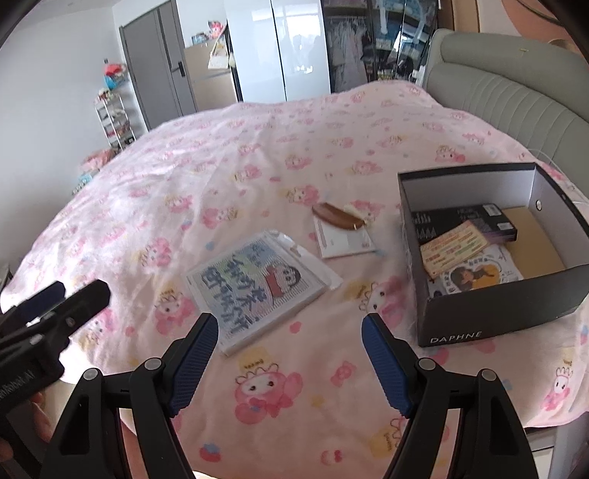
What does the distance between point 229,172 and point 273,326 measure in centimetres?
50.3

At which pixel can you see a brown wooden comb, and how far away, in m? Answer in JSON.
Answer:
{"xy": [338, 216], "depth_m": 0.455}

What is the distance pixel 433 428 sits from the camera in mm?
40

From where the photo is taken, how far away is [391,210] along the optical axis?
447 mm

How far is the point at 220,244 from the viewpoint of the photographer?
17.10 inches

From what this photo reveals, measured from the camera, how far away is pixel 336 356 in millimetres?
259

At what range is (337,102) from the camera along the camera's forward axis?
108.7cm

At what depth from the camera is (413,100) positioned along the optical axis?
0.879 metres

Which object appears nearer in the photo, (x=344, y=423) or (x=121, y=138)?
(x=344, y=423)

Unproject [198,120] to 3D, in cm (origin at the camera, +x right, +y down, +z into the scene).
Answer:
(-54.3, -69.1, 115.3)

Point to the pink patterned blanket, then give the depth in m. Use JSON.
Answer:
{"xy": [222, 156], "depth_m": 0.750}

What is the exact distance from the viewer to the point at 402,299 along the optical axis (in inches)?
12.03

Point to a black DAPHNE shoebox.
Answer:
(503,310)

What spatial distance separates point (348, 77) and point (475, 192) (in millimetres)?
1865

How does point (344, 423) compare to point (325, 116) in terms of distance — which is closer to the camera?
point (344, 423)

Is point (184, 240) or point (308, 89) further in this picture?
point (308, 89)

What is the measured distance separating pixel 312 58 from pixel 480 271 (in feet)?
6.660

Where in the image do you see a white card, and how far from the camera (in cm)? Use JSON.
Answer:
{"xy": [344, 241], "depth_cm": 40.3}

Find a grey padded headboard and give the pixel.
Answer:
(523, 94)

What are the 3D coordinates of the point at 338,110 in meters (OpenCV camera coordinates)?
(0.215, -0.635, 1.028)

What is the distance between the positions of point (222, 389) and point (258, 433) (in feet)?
0.235

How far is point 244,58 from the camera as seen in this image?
5.160 ft
